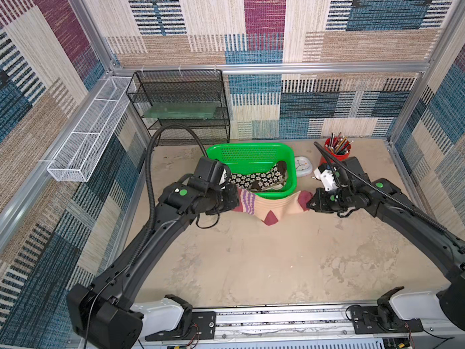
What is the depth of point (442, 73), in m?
0.919
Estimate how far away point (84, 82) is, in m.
0.826
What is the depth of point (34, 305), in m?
0.629
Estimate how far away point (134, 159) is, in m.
1.133
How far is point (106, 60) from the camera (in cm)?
91.0
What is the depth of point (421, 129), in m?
1.045
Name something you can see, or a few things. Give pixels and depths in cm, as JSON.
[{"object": "black wire mesh shelf", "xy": [179, 105], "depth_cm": 108.5}, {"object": "green glass plate", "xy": [204, 110], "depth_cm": 108.6}]
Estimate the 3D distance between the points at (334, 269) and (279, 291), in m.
0.200
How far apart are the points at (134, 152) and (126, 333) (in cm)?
87.9
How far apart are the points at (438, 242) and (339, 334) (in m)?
0.460
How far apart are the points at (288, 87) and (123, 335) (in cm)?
94.0
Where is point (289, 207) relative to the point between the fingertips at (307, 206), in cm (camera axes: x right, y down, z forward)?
-5.3, 0.6, 1.7
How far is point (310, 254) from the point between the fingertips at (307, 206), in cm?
19.7
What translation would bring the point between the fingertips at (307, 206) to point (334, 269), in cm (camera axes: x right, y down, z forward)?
10.0, 22.2, 5.2
